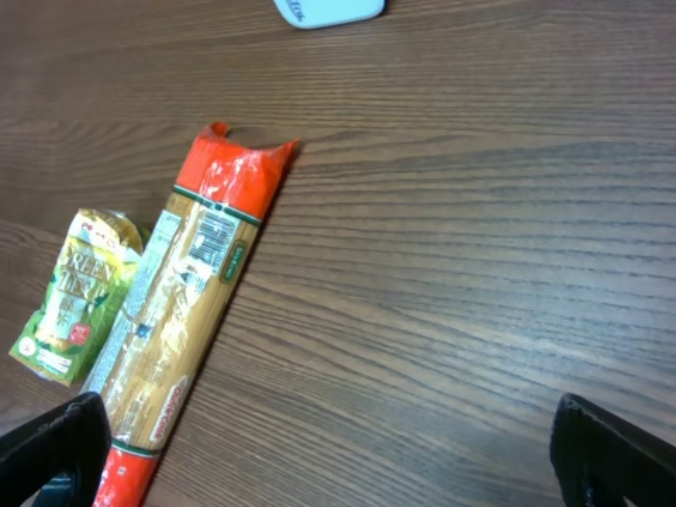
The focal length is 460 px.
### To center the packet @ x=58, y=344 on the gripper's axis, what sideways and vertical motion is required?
Move the gripper 205 mm to the left and 135 mm down.

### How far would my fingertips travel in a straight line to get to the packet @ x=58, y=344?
Looks like 323 mm.

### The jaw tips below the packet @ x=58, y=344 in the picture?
Yes.

